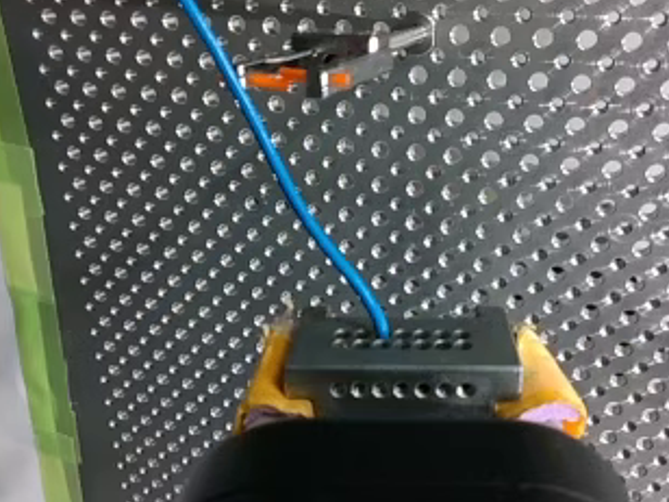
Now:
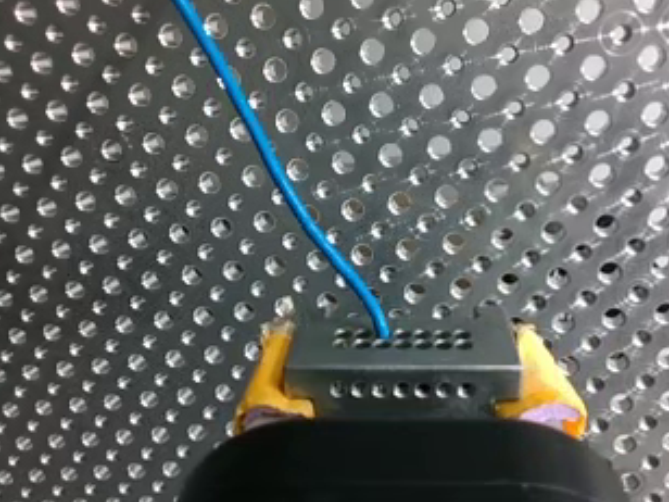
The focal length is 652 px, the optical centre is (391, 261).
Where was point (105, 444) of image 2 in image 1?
[197, 390]
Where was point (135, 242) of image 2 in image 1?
[253, 265]
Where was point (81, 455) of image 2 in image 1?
[177, 391]
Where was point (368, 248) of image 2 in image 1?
[416, 313]
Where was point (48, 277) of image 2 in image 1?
[184, 271]
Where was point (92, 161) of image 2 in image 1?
[235, 207]
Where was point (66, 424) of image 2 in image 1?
[171, 369]
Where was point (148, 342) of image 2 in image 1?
[245, 332]
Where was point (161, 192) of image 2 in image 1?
[280, 239]
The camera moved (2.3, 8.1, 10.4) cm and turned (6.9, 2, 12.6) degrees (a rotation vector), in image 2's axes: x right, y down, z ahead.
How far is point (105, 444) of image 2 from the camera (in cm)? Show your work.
Match in image 1: (197, 390)
Lens distortion: small
With the camera's turn undone = (197, 390) rotated by (-6.9, -2, -12.6) degrees = (208, 520)
Disparity in x = 208 - 105 = 103 px
Pixels from centre = 208 - 391 = -183 px
Depth = (focal length × move right - pixels from centre × move ahead) / disparity = (652 × 2.3 - (-183) × 10.4) / 103 = (1499.6 - (-1903.2)) / 103 = 3402.8 / 103 = 33.0 cm
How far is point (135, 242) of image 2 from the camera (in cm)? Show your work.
Match in image 1: (253, 265)
Lens distortion: small
With the camera's turn undone = (253, 265) rotated by (-6.9, -2, -12.6) degrees = (241, 377)
Disparity in y = 377 - 242 = 135 px
Pixels from centre = 377 - 261 = 116 px
Depth = (focal length × move down - pixels from centre × move ahead) / disparity = (652 × 8.1 - 116 × 10.4) / 135 = (5281.2 - 1206.4) / 135 = 4074.8 / 135 = 30.2 cm
